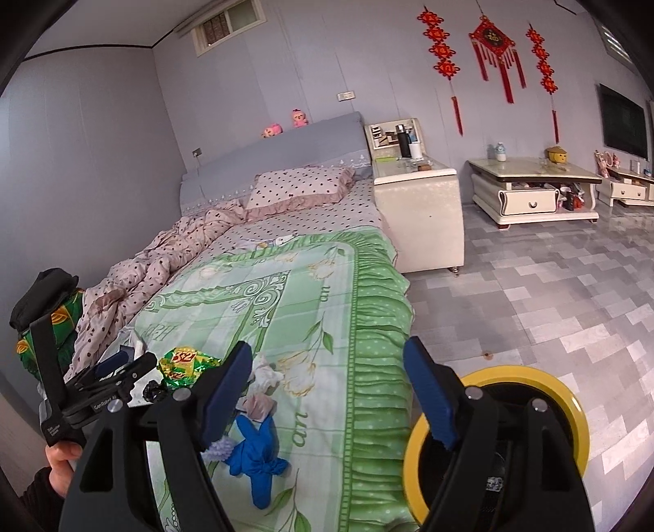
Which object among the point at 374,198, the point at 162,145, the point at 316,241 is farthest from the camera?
the point at 162,145

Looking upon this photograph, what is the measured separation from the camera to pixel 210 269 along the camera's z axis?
1.010m

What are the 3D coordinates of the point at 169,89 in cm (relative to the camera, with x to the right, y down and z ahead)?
(-183.0, -220.5, 185.7)

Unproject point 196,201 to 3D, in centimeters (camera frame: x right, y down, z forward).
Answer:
(-133.5, -80.0, 225.0)

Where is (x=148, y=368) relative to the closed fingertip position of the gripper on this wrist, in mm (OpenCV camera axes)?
(-189, 58, 74)

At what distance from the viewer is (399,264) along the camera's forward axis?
54.94 inches

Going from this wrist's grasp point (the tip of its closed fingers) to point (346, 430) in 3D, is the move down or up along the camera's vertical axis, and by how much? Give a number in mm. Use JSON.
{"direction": "down", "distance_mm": 185}

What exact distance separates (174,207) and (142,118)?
1125mm

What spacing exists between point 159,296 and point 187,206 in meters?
1.771

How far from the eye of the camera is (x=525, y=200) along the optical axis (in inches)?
55.60

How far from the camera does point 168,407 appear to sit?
0.067 m

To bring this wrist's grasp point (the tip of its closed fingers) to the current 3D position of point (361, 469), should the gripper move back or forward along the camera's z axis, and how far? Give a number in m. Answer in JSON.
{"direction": "forward", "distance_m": 0.135}

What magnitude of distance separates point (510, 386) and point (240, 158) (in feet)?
8.192

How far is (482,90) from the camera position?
1.495 metres

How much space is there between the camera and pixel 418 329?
1.107 m

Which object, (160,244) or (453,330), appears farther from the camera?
(160,244)

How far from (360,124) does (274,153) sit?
79.1 cm

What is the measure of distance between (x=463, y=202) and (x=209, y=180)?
8.393 feet

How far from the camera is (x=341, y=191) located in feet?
5.277

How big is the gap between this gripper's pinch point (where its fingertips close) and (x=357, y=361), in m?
0.325

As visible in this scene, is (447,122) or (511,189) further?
(447,122)

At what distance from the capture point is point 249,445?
0.305m

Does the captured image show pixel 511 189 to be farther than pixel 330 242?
Yes

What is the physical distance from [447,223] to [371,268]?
0.796 metres

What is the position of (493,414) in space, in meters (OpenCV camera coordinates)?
(0.057, 0.046, 0.062)

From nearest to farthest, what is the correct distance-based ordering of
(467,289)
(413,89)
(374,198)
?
(467,289)
(374,198)
(413,89)

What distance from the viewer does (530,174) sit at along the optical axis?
4.356ft
